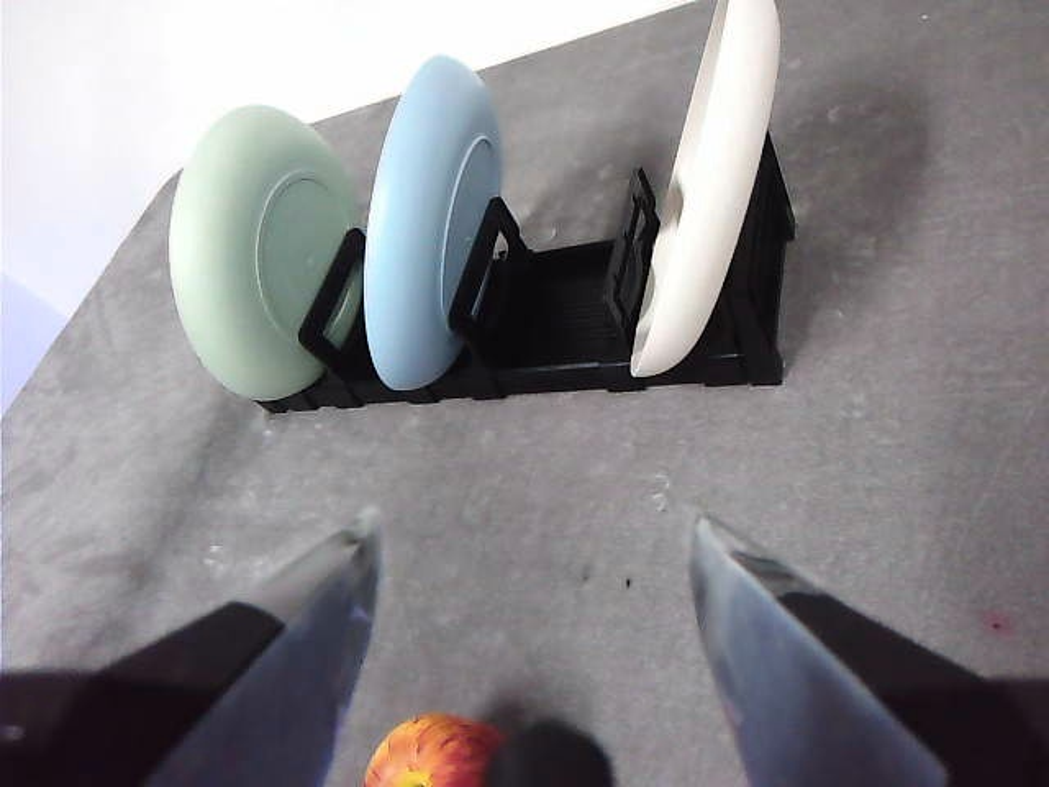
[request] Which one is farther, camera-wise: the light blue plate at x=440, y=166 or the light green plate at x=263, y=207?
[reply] The light green plate
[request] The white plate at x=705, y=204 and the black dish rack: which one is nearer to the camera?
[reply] The white plate
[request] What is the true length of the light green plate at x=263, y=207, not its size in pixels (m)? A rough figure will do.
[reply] 0.18 metres
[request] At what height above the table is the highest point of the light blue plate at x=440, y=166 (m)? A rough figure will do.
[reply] 0.18 metres
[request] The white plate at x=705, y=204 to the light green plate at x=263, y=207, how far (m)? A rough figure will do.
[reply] 0.29 metres
